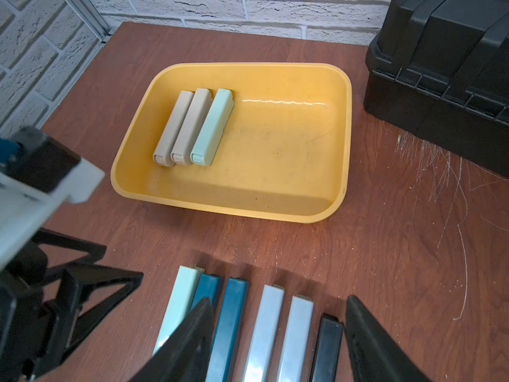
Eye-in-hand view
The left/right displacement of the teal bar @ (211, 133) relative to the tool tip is 12.6 cm left.
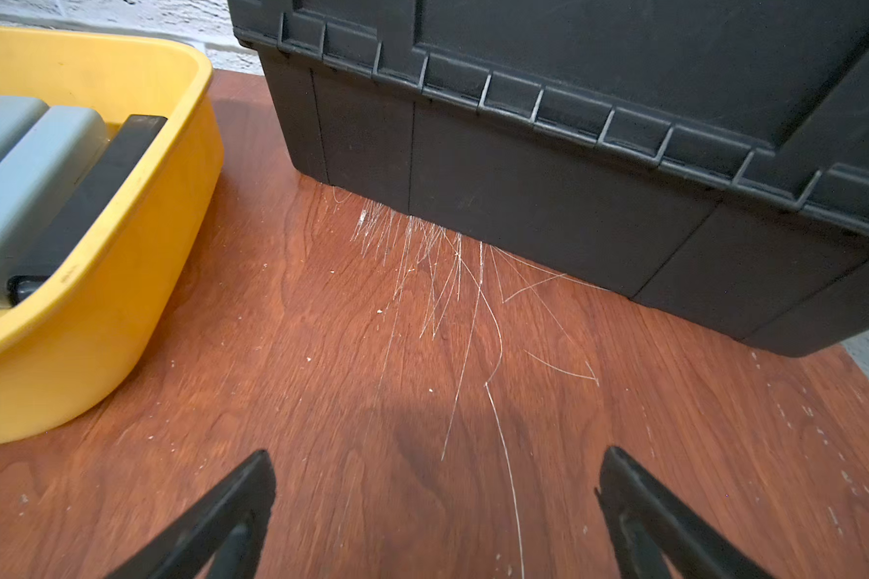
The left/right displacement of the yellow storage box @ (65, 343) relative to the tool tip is 13.0 cm left.
